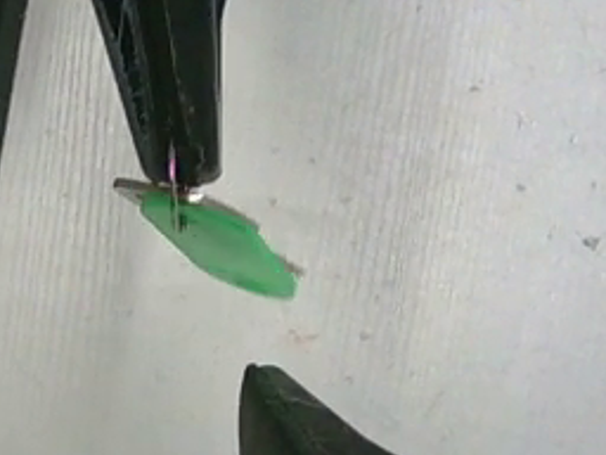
distance from camera to point x=396, y=62? Roughly is fine.
36 centimetres
how far away is point x=91, y=264 from point x=318, y=126
Roughly is fine.
10 centimetres
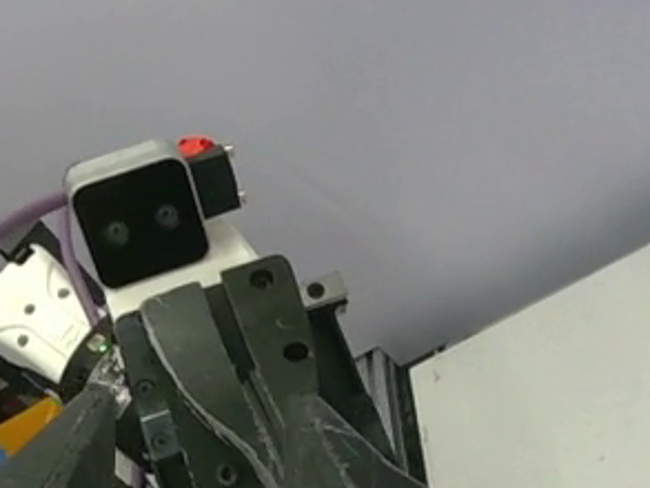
distance from camera to point x=198, y=120? Roughly is fine.
79 centimetres
how far away is point x=622, y=398 from point x=198, y=120
Roughly is fine.
43 centimetres
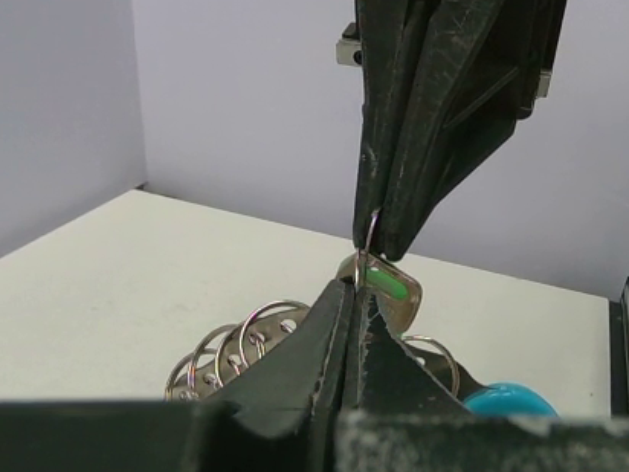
distance from camera to point x=396, y=379? Roughly is fine.
9 centimetres
how far away is point x=52, y=155 from point x=277, y=9
Roughly is fine.
35 centimetres
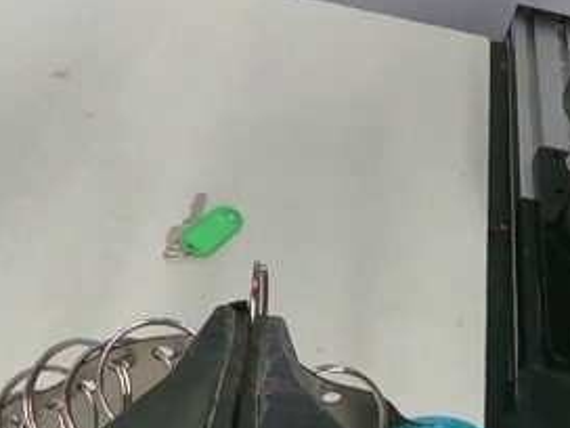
distance from camera to point x=3, y=259? Roughly is fine.
47 centimetres
how far away is point x=47, y=22 from point x=227, y=3
Roughly is fine.
15 centimetres
